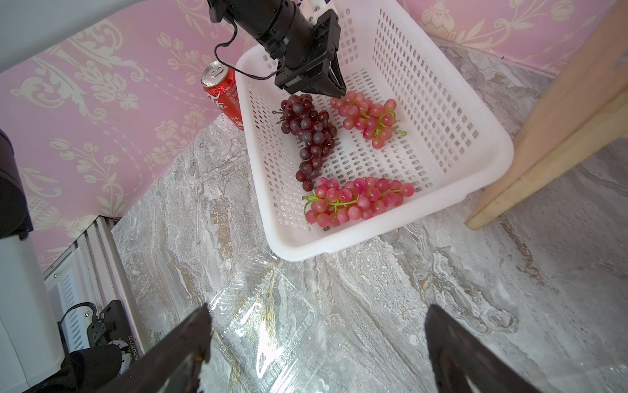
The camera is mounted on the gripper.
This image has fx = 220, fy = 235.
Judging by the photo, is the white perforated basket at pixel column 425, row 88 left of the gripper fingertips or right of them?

right

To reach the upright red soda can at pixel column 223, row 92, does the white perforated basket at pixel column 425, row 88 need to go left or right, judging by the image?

left

